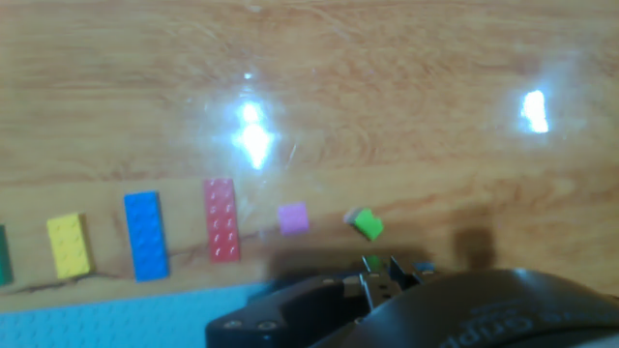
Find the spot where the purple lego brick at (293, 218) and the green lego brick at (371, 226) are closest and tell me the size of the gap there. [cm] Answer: 2.6
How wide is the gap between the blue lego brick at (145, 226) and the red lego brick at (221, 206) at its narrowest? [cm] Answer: 2.2
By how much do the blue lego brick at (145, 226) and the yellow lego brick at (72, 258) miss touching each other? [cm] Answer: 2.0
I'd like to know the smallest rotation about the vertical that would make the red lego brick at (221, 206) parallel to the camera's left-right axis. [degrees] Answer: 84
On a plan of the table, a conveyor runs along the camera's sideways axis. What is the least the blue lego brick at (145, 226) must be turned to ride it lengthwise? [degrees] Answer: 81
